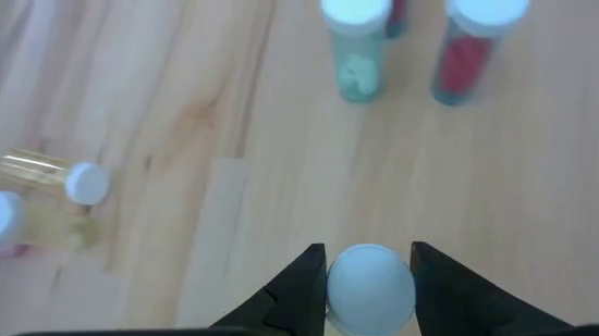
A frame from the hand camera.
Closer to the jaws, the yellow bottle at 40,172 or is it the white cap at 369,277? The nearer one: the white cap.
